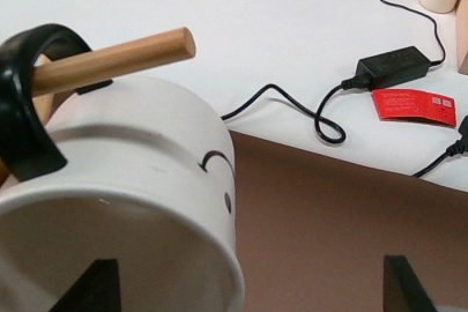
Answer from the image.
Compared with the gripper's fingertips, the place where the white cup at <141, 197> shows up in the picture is higher.
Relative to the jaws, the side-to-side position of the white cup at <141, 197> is 3.2 cm to the left.
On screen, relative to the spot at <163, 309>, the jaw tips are higher.
